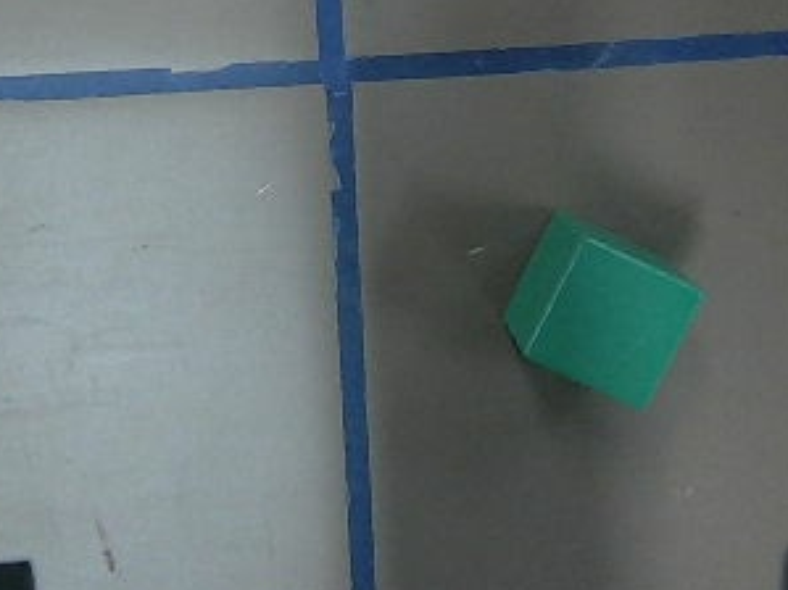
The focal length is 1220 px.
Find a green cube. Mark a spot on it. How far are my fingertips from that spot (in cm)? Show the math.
Where the fingertips would meet: at (399, 581), depth ~ 16.0 cm
Green cube: at (599, 312), depth ~ 43.4 cm
Ahead = object depth - fingertip depth = 43.4 - 16.0 = 27.4 cm
Right of the fingertips ~ 9.1 cm
Down from the fingertips ~ 0.4 cm
Straight-line distance = sqrt(ahead**2 + right**2 + down**2) = sqrt(27.4**2 + 9.1**2 + 0.4**2) = 28.9 cm
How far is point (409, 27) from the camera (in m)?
0.47
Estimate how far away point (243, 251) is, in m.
0.48
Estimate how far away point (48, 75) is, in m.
0.47
